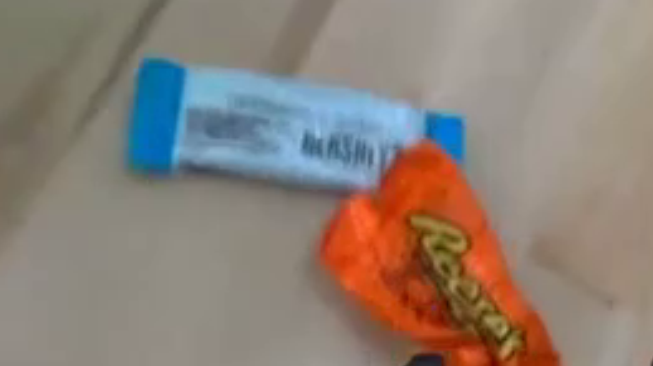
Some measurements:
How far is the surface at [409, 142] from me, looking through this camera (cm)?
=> 24.8 cm
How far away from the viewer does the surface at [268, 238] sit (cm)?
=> 24.1 cm
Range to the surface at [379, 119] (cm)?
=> 24.9 cm
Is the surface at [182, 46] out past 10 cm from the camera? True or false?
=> true
